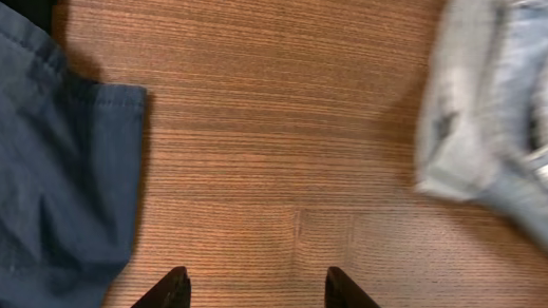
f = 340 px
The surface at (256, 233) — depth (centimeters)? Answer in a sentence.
The camera is separated from the surface at (256, 233) by 20.7 cm.
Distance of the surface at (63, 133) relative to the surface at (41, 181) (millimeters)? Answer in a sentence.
The surface at (41, 181) and the surface at (63, 133) are 27 mm apart.
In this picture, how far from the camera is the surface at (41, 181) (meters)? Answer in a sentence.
Relative to the camera, the surface at (41, 181) sits at a depth of 0.165 m.
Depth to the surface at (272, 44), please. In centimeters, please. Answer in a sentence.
The depth of the surface at (272, 44) is 22.0 cm.
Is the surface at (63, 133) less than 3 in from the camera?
nope
